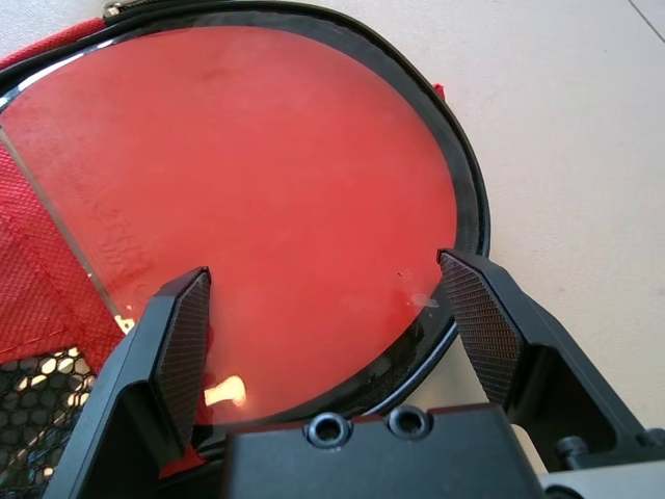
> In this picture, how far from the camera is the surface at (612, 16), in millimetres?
about 235 millimetres
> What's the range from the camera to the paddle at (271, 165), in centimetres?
about 13.9 centimetres
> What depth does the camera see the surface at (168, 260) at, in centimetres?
about 11.9 centimetres
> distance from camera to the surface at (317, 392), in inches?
about 4.7 inches
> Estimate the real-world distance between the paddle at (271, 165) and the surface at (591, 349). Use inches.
about 6.0 inches
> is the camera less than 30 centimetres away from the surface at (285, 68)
yes
